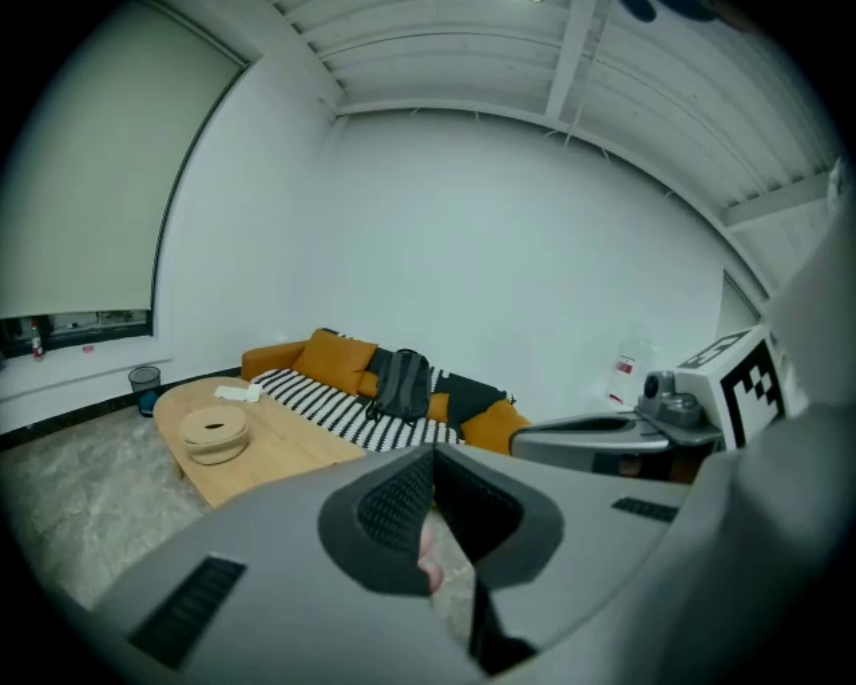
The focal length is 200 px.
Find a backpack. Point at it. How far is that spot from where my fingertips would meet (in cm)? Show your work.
Where the fingertips would meet: pixel (440, 436), depth ≈ 11.0 cm
Backpack: pixel (403, 381), depth ≈ 120.3 cm
Ahead = object depth - fingertip depth = 120.3 - 11.0 = 109.3 cm
Right of the fingertips ≈ -15.1 cm
Down from the fingertips ≈ 18.0 cm
Distance = √(ahead² + right² + down²) = √(109.3² + (-15.1)² + 18.0²) = 111.8 cm
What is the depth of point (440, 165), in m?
1.222
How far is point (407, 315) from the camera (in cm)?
139.3
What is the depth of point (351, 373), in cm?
122.3
